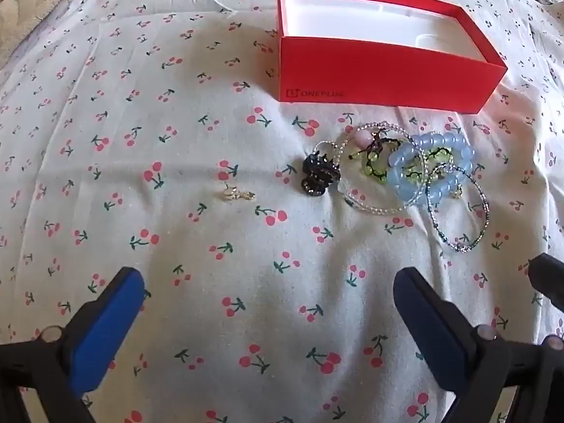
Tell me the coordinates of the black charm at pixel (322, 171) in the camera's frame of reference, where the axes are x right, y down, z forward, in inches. (1.3, -0.4, 6.9)
